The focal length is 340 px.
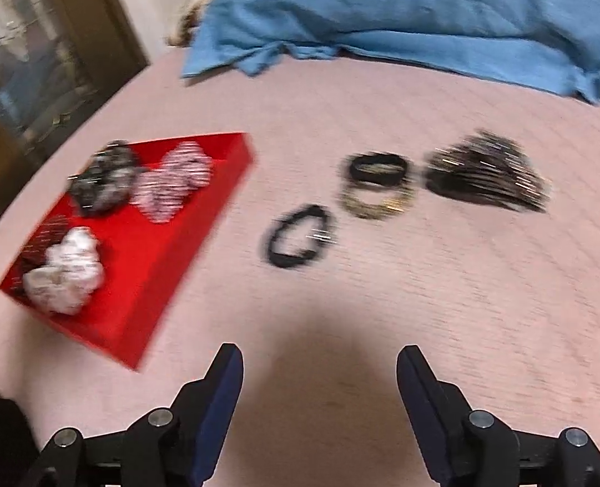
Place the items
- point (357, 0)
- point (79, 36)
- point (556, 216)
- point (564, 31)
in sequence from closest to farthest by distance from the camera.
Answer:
point (556, 216) → point (564, 31) → point (357, 0) → point (79, 36)

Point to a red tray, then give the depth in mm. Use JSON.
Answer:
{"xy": [170, 263], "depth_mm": 238}

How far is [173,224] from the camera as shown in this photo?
30.1 centimetres

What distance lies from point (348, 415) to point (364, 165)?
0.199 metres

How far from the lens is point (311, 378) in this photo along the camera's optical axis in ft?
0.607

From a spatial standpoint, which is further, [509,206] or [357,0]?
[357,0]

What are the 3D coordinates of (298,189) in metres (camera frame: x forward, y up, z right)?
(0.297, 0.048, -0.002)

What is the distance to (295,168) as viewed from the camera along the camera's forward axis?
31.8 cm

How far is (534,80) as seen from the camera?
0.339 metres

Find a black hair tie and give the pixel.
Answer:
[300,238]

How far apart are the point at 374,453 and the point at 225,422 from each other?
0.105 m

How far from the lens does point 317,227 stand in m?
0.262

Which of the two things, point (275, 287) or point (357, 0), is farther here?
point (357, 0)

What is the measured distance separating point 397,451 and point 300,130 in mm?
320

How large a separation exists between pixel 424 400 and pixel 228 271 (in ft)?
0.652

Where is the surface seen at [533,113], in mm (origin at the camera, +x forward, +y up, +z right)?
(298, 151, 259)

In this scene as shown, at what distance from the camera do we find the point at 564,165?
0.243m

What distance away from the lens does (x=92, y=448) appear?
6.2 centimetres

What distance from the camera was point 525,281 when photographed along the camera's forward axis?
19.0cm
